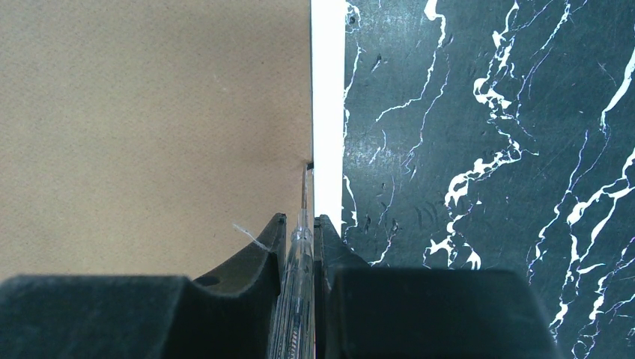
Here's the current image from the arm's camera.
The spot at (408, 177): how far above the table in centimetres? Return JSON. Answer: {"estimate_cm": 0.0}
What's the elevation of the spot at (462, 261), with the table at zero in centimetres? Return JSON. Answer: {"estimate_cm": 0.0}
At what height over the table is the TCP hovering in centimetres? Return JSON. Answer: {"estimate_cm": 8.2}
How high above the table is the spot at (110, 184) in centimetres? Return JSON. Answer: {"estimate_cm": 1.8}
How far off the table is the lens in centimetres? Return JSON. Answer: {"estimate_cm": 21.2}
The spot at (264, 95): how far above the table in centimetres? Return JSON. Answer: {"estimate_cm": 1.8}
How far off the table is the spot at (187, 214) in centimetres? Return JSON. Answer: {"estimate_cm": 1.9}
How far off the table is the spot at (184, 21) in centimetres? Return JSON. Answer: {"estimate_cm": 1.8}
